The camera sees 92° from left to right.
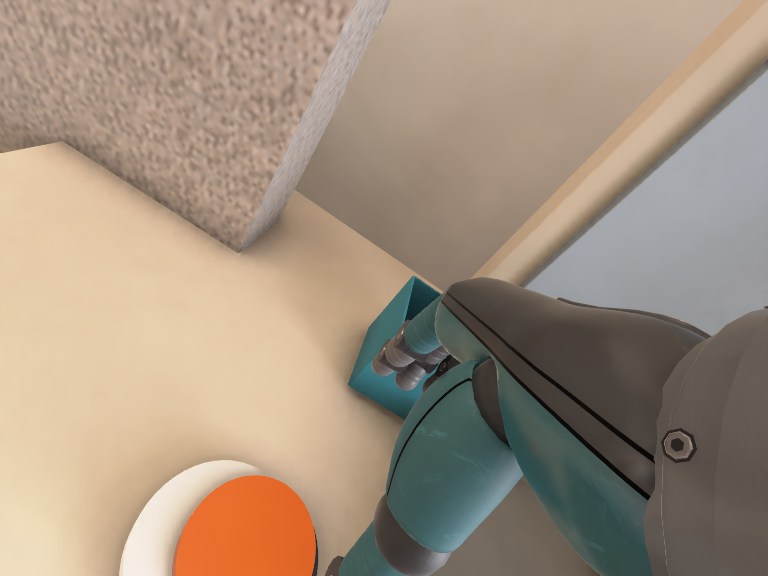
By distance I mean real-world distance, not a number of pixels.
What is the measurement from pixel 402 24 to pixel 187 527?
855 mm

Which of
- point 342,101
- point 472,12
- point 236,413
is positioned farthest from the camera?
point 342,101

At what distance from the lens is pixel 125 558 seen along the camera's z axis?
17.9 centimetres

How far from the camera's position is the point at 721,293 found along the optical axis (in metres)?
0.423

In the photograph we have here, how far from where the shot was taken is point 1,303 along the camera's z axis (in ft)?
0.831

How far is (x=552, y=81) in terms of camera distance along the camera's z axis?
0.734 metres

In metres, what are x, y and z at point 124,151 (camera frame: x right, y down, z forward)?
(-0.266, -0.140, 0.378)

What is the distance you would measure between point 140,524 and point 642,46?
96.4 cm

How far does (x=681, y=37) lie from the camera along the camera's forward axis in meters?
0.664

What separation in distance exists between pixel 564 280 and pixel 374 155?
1.887 ft

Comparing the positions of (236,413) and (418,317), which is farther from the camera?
(236,413)

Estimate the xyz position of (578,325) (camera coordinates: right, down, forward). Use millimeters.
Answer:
(37, 7, 71)

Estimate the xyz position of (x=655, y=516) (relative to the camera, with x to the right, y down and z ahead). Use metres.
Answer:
(0.035, 0.030, 0.048)

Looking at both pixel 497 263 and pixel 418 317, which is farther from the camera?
pixel 497 263

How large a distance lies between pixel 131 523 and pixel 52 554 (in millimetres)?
34

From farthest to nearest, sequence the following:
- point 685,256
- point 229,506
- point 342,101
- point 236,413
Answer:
point 342,101 > point 685,256 > point 236,413 > point 229,506

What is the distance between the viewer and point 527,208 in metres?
0.870

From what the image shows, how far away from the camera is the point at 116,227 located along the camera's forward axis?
1.145 ft

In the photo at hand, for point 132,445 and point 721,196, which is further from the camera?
point 721,196

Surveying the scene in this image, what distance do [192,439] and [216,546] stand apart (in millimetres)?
87

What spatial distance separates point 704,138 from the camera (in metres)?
0.351

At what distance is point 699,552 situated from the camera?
4.0 centimetres

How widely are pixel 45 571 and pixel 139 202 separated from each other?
1.049ft
